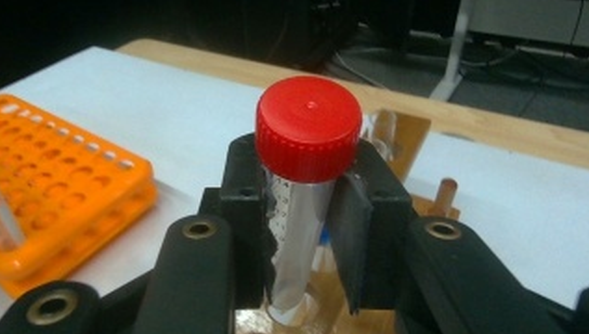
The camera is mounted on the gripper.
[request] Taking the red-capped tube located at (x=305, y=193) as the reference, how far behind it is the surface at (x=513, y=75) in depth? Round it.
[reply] 172 centimetres.
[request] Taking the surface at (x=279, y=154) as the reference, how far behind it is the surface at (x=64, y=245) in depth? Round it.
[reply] 19 centimetres.
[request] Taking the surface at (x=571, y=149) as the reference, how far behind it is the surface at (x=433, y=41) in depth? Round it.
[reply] 167 centimetres.
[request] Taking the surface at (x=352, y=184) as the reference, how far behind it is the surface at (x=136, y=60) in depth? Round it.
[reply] 49 centimetres.
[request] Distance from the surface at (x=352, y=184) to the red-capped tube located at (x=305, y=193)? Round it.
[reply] 1 centimetre.
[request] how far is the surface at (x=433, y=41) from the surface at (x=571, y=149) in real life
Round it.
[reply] 184 centimetres.
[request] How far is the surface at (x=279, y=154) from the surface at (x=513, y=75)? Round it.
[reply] 200 centimetres.
